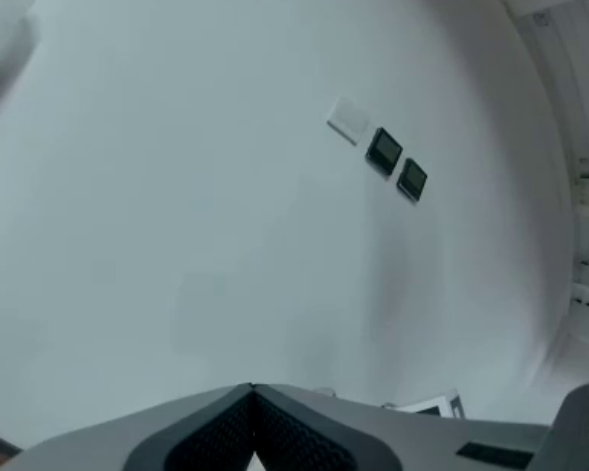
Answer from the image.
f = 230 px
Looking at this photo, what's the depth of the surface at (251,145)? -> The distance from the camera to the surface at (251,145) is 43.6 cm.
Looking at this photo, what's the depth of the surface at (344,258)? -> The distance from the camera to the surface at (344,258) is 54.7 cm.
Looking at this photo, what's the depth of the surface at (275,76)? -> The distance from the camera to the surface at (275,76) is 44.0 cm.
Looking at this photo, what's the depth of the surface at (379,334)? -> The distance from the camera to the surface at (379,334) is 63.1 cm.
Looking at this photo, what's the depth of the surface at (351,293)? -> The distance from the camera to the surface at (351,293) is 56.8 cm.
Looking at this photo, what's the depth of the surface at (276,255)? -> The distance from the camera to the surface at (276,255) is 47.9 cm.
